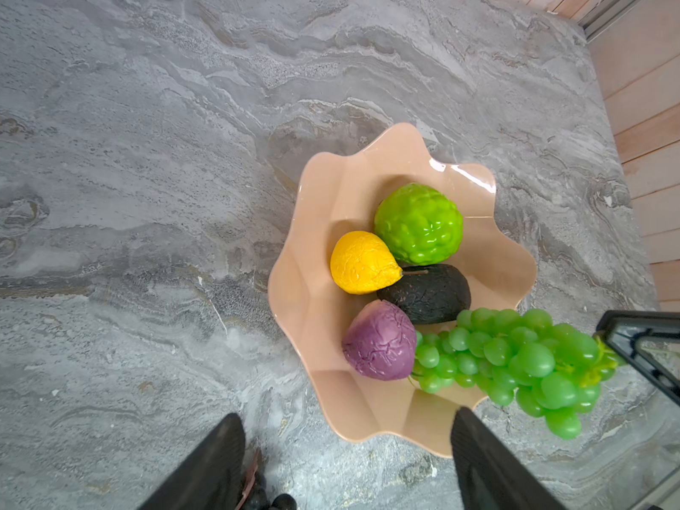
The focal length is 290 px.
> The dark pebbled avocado — how far ahead of the fingertips along the approach axis? Roughly is fine.
Looks like 15 cm.
> In this wrist-cam shot, should you move up or down to point straight at the bumpy green ball?
Up.
> How far to the side of the end effector does the bumpy green ball lie? Roughly is fine.
6 cm to the right to line up with the bumpy green ball.
> Would moving the gripper 20 cm in its pointing direction leave it still before the small purple plastic fruit at (379, 342)? Yes or no?
no
> Checking alignment with the small purple plastic fruit at (379, 342): does the arm go left or right?
Pretty sure it's right.
> What's the distance between the gripper's fingertips and the small yellow plastic fruit at (365, 270)? Roughly is fine.
I estimate 14 cm.
> Report the depth value at the bumpy green ball. Roughly is fine.
It's roughly 23 cm from the lens.
> Does the dark pebbled avocado lie on the left-hand or right-hand side of the gripper?
From what I can see, right.
